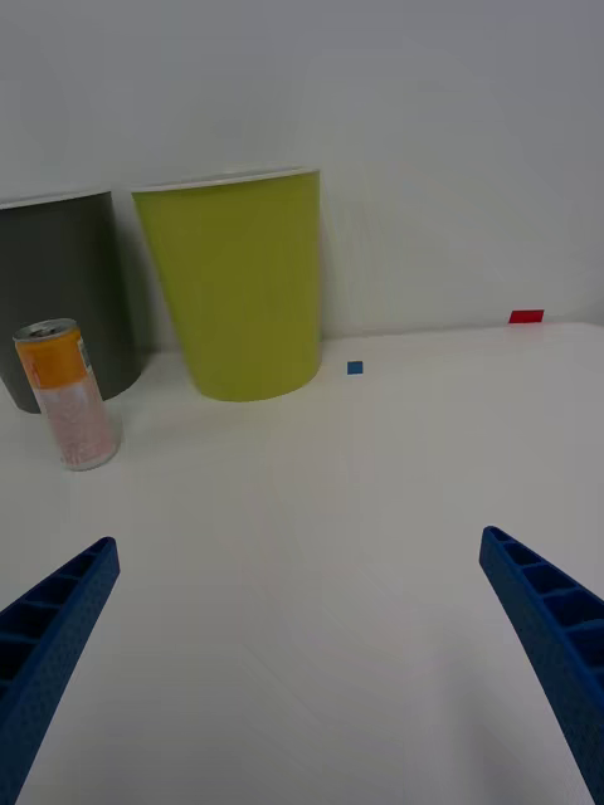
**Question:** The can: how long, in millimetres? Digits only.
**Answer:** 140

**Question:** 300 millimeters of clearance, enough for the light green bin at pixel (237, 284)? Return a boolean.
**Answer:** True

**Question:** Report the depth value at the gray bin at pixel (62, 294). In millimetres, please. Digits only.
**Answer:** 513

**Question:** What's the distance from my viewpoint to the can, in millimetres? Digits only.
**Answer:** 425

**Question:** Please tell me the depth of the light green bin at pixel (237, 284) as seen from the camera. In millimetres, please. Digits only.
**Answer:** 480

